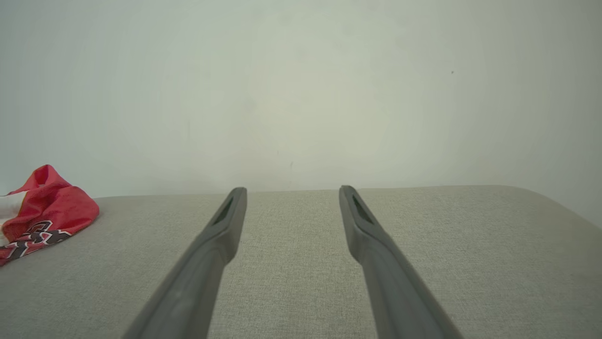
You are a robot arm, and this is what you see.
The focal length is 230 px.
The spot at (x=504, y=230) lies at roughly 301 millimeters from the camera.
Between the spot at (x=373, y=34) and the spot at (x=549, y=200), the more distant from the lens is the spot at (x=373, y=34).
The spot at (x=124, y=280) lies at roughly 273 millimeters from the camera.
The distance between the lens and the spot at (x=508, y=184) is 571 millimeters.
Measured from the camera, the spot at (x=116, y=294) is 257 millimeters away.
